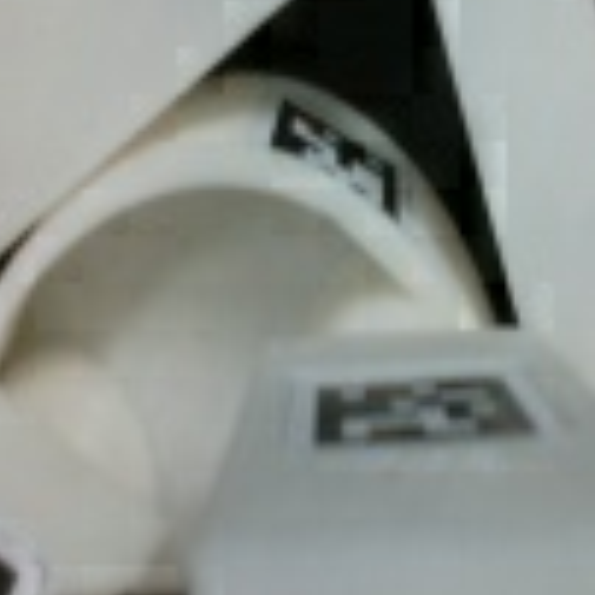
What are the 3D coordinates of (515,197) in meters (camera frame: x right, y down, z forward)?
(0.031, -0.008, 0.130)

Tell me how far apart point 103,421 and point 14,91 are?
0.038 m

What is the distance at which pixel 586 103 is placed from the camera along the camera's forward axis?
127mm

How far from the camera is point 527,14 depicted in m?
0.126

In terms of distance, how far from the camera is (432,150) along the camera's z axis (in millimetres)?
158

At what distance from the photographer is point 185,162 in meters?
0.133

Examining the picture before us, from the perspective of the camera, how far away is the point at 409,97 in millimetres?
157

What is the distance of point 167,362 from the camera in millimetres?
158

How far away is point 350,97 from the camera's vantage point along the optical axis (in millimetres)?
158

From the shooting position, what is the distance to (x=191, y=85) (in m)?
0.142

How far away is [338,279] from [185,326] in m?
0.027

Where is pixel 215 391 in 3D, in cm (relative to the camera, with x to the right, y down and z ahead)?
(-1.4, 0.9, 15.8)

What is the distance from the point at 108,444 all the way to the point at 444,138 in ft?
0.207

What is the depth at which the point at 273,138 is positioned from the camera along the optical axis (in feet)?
0.450

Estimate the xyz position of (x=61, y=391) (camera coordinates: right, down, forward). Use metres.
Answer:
(-0.038, 0.008, 0.156)

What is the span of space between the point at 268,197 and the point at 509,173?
41mm
